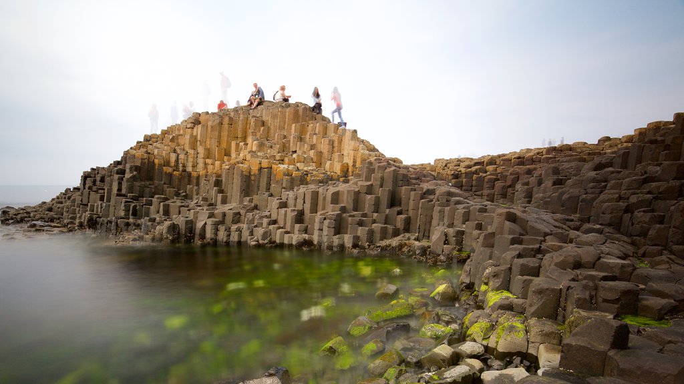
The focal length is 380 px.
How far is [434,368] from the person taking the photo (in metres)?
5.28

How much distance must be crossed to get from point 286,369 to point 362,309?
128 inches

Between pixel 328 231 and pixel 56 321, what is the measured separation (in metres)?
9.17

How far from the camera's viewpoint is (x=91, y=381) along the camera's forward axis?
564 cm

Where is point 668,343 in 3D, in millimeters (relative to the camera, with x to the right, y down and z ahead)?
(3833, 1774, 4402)

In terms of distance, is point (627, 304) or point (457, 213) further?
point (457, 213)

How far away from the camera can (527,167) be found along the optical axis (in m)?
18.3

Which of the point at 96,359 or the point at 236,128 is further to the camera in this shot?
the point at 236,128

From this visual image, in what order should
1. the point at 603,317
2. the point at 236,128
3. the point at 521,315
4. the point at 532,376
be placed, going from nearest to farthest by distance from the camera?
the point at 532,376, the point at 603,317, the point at 521,315, the point at 236,128

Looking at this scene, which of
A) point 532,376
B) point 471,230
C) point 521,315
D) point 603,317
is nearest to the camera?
point 532,376

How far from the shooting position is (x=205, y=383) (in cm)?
545

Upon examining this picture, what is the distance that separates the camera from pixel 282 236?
53.0 ft

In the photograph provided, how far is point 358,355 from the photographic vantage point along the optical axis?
239 inches

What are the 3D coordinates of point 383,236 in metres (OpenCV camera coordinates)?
(1.64, 1.77, 14.96)

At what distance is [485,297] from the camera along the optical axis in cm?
754

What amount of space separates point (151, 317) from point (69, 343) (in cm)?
154

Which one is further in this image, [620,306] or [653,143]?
[653,143]

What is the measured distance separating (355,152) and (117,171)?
13.8 meters

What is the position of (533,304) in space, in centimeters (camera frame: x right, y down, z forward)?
(307, 181, 602)

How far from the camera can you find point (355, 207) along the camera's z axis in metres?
15.9

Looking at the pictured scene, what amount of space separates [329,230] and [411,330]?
8551 millimetres

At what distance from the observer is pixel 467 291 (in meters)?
8.95

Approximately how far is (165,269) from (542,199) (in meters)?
13.7
